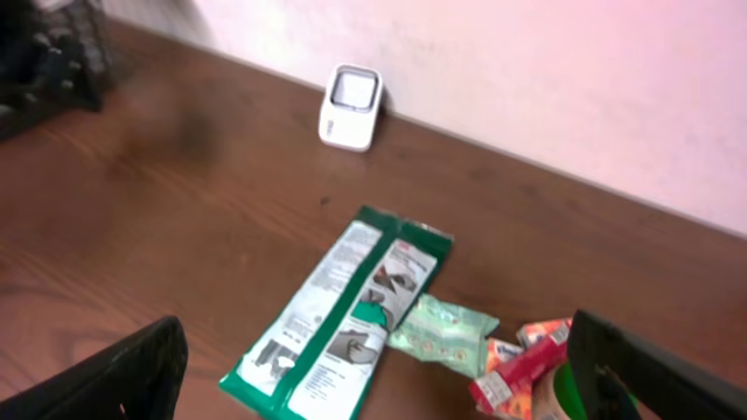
What two moves in the plane perpendicular to the gripper's axis would put the TCP in line with the package seen at [299, 378]?
1) 71 millimeters to the right, 238 millimeters down
2) 71 millimeters to the left, 238 millimeters up
3) 71 millimeters to the left, 238 millimeters down
4) 71 millimeters to the right, 238 millimeters up
Answer:
3
Given the gripper's current pointing direction, how far ahead of the fingertips is the package seen at [299, 378]?
1) 489 millimeters
2) 767 millimeters
3) 311 millimeters
4) 198 millimeters
Answer:
4
